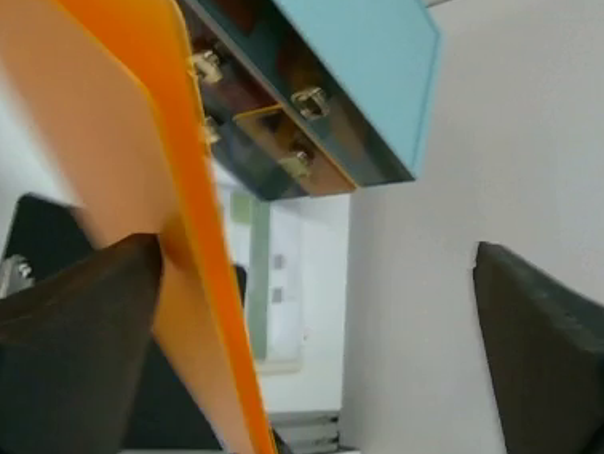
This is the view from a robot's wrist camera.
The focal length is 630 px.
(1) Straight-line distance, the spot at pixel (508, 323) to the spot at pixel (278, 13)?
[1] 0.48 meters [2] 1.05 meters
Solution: 1
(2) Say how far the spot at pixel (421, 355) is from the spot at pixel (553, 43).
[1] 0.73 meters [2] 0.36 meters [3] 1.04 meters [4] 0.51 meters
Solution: 4
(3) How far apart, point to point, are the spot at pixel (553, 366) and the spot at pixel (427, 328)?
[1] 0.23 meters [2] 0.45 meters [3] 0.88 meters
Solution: 3
